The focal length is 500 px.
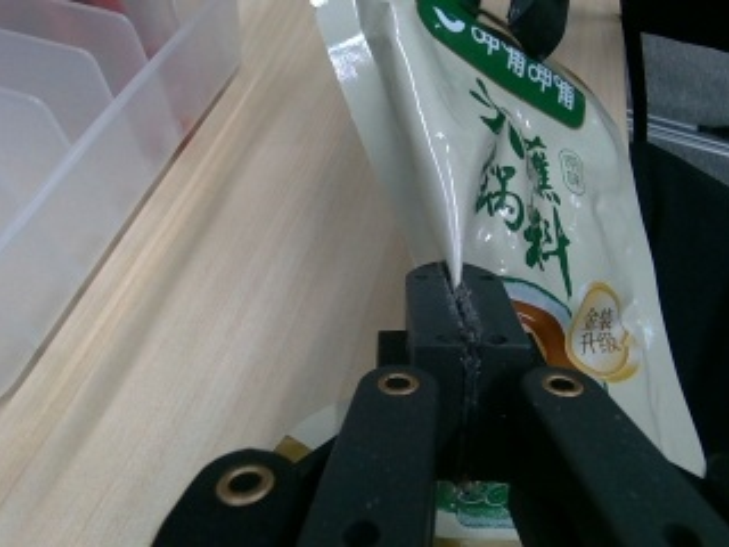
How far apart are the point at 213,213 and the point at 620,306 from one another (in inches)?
6.37

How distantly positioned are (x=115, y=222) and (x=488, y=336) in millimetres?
161

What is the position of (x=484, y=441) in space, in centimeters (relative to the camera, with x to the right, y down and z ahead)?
(2.0, 2.8, 8.1)

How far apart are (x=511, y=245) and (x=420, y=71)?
49 mm

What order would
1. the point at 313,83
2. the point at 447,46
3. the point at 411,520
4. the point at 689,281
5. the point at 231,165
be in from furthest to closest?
the point at 689,281 → the point at 313,83 → the point at 231,165 → the point at 447,46 → the point at 411,520

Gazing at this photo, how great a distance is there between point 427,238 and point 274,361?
80mm

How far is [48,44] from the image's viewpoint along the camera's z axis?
16.6 cm

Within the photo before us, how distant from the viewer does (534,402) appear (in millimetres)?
66

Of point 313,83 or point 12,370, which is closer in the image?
point 12,370

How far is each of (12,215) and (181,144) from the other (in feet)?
0.31

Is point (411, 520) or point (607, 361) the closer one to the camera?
point (411, 520)

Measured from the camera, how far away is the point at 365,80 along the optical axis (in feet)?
0.38

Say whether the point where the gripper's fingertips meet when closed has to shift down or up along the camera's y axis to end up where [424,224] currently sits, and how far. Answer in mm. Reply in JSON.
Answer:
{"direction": "up", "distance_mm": 20}

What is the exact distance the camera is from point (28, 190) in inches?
6.73

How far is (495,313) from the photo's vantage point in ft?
0.29

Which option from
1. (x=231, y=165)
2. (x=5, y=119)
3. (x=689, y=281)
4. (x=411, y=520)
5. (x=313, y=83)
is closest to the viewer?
(x=411, y=520)

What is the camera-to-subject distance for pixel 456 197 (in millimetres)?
110

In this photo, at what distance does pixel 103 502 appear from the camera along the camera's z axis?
0.15 m

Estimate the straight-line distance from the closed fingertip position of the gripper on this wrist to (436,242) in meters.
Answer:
0.02

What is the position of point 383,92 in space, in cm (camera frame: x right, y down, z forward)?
(0.5, -4.3, 11.6)

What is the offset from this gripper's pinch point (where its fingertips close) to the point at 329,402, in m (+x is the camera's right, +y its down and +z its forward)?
(-0.031, 0.036, 0.056)

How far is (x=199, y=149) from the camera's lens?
23.4cm

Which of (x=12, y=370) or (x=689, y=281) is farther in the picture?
(x=689, y=281)

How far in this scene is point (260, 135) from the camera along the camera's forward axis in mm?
240

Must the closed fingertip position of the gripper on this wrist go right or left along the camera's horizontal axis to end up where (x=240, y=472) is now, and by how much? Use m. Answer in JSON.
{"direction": "left", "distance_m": 0.034}

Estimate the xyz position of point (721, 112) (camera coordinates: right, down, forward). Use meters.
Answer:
(1.148, -0.518, 1.491)

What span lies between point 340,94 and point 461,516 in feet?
0.73
